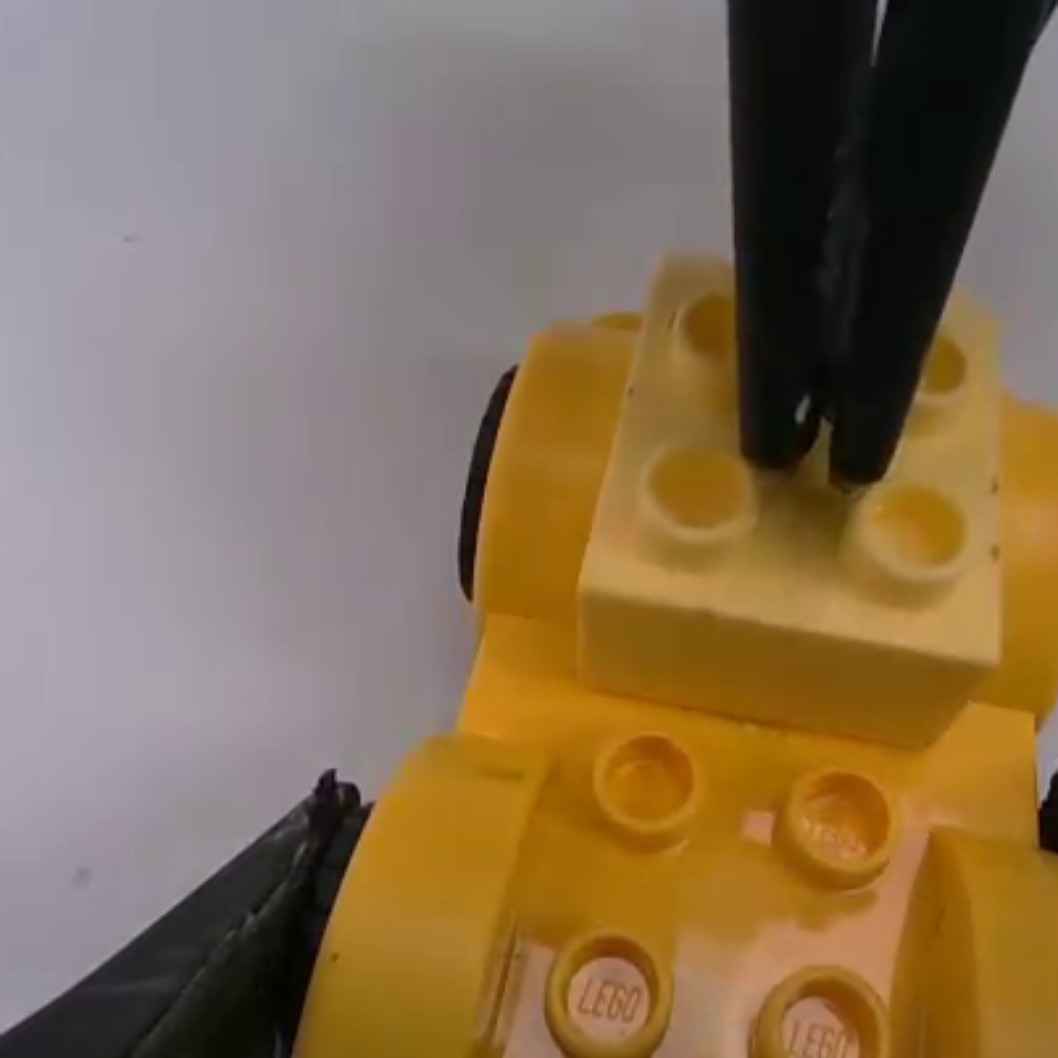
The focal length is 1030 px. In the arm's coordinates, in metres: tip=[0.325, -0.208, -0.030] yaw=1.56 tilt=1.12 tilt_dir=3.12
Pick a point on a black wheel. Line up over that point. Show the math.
Black wheel: at (475, 517)
Where the gripper would land: (661, 840)
Error right in the image ≈ -0.018 m
Error up in the image ≈ 0.028 m
Image right, in the arm's axes = (cos(yaw), sin(yaw)) = (cos(1.56), sin(1.56)) = (0.011, 1.000)
Image up, in the arm's axes = (-sin(yaw), cos(yaw)) = (-1.000, 0.011)
Move = error right × image right + error up × image up = -0.018 × (0.011, 1.000) + 0.028 × (-1.000, 0.011) = (-0.028, -0.018) m
New position = tip + move = (0.325, -0.208) + (-0.028, -0.018) = (0.297, -0.226) m
Length of the move = √((-0.028)² + (-0.018)²) = 0.033 m
Lined up to begin with (within 0.02 m)? 0.033 ≥ 0.02, so no
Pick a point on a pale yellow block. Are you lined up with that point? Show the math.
Pale yellow block: at (790, 643)
Where the gripper would land: (661, 840)
Error right in the image ≈ 0.010 m
Error up in the image ≈ 0.008 m
Image right, in the arm's axes = (cos(yaw), sin(yaw)) = (cos(1.56), sin(1.56)) = (0.011, 1.000)
Image up, in the arm's axes = (-sin(yaw), cos(yaw)) = (-1.000, 0.011)
Move = error right × image right + error up × image up = 0.010 × (0.011, 1.000) + 0.008 × (-1.000, 0.011) = (-0.008, 0.010) m
New position = tip + move = (0.325, -0.208) + (-0.008, 0.010) = (0.317, -0.198) m
Length of the move = √((-0.008)² + 0.010²) = 0.013 m
Lined up (within 0.02 m)? 0.013 < 0.02, so yes
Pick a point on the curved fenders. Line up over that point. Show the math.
Curved fenders: at (427, 893)
Where the gripper would land: (661, 840)
Error right in the image ≈ -0.016 m
Error up in the image ≈ -0.011 m
Image right, in the arm's axes = (cos(yaw), sin(yaw)) = (cos(1.56), sin(1.56)) = (0.011, 1.000)
Image up, in the arm's axes = (-sin(yaw), cos(yaw)) = (-1.000, 0.011)
Move = error right × image right + error up × image up = -0.016 × (0.011, 1.000) + (-0.011) × (-1.000, 0.011) = (0.011, -0.016) m
New position = tip + move = (0.325, -0.208) + (0.011, -0.016) = (0.336, -0.224) m
Length of the move = √(0.011² + (-0.016)²) = 0.019 m
Lined up to begin with (within 0.02 m)? 0.019 < 0.02, so yes
